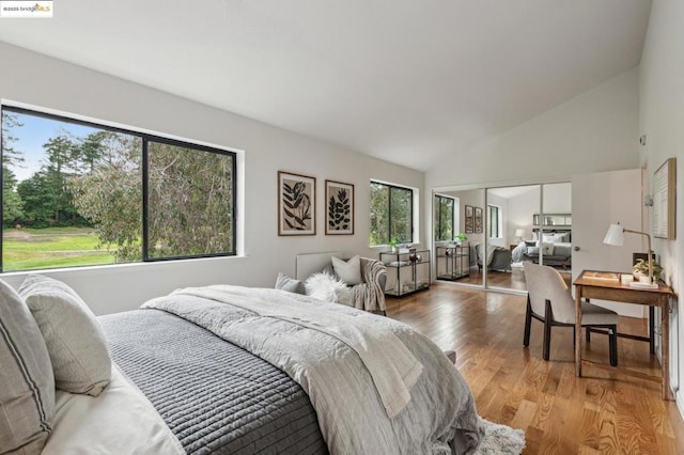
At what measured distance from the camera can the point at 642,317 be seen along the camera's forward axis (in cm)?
416

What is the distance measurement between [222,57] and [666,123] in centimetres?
355

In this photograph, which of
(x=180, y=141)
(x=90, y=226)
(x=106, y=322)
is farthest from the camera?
(x=180, y=141)

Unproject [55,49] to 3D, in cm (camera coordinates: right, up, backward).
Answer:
(-201, 125, -238)

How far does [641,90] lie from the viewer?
4.24 meters

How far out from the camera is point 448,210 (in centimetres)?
668

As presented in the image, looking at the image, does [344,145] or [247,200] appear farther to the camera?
[344,145]

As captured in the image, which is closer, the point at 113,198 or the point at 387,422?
the point at 387,422

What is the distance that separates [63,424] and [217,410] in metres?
0.34

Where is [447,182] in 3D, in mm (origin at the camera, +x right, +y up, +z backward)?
(2013, 868, -6477)

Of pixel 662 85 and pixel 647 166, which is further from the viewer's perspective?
pixel 647 166

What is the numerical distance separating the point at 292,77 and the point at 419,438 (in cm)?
302

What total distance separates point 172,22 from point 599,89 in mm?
5499

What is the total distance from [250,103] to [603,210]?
15.2 ft

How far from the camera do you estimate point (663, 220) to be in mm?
2600

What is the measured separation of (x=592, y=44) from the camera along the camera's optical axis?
3.72m

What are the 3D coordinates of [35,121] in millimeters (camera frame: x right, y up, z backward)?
(-2281, 792, -2523)

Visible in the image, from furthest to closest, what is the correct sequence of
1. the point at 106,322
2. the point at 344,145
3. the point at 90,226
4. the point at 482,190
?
the point at 482,190
the point at 344,145
the point at 90,226
the point at 106,322

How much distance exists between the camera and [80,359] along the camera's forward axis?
0.96m

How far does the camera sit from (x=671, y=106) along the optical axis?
8.01 feet

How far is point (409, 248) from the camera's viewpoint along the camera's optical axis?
237 inches

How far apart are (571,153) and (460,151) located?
170 cm

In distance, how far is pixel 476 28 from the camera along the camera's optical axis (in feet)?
9.95
